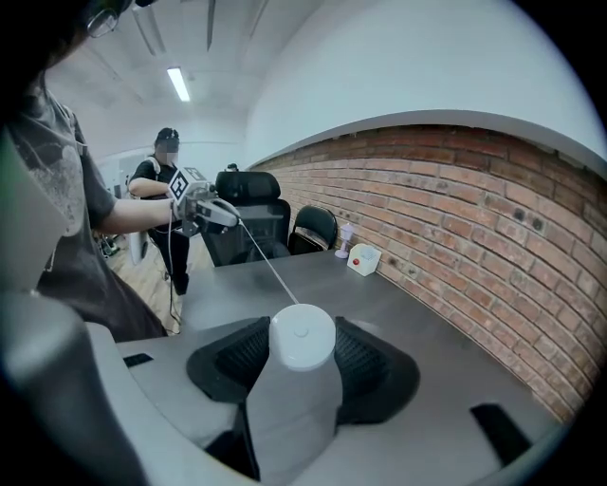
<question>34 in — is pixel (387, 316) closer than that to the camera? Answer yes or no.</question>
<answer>Yes.</answer>
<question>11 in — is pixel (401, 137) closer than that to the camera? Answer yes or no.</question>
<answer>No.</answer>
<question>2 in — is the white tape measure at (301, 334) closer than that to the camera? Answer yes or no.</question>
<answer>No.</answer>
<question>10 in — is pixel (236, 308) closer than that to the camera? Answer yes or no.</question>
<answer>No.</answer>
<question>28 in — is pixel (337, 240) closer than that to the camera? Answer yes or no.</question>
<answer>No.</answer>
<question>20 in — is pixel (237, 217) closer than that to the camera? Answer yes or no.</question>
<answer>Yes.</answer>
